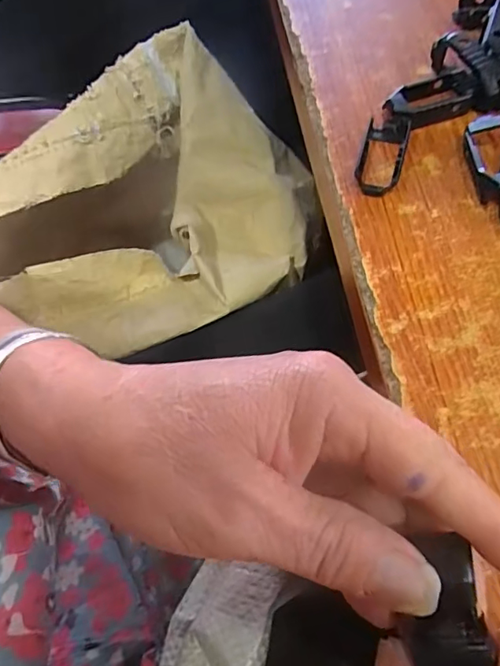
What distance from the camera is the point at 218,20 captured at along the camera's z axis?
0.574 metres

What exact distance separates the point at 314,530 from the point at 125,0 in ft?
1.981

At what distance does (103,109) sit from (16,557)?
37.1 centimetres

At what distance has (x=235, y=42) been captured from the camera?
0.574 metres

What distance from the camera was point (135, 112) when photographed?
45.8 centimetres

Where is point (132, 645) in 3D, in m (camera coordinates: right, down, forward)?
(-0.063, 0.167, 0.275)

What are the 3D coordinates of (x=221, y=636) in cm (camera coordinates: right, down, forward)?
(-1.4, 14.6, 24.6)

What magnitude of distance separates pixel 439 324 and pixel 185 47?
1.254 feet

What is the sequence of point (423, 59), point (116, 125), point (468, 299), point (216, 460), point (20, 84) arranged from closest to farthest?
point (216, 460), point (468, 299), point (423, 59), point (116, 125), point (20, 84)

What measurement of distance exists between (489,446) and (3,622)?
0.649 ft

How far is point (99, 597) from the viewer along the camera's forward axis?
27.8 cm

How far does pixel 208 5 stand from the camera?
1.871ft

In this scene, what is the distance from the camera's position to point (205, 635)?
250mm

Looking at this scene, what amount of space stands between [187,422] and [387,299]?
0.419 feet

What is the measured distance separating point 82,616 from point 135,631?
31mm

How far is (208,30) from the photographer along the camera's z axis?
576mm

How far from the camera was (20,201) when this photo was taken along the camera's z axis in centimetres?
40.7

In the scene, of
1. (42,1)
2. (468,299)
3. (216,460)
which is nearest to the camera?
(216,460)

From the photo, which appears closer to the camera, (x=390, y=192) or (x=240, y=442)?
(x=240, y=442)

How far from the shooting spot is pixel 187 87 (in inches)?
18.84

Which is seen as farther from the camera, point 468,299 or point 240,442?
point 468,299

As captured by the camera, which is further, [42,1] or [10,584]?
[42,1]

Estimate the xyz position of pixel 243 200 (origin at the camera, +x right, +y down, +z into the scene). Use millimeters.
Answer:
(-6, -121, 478)
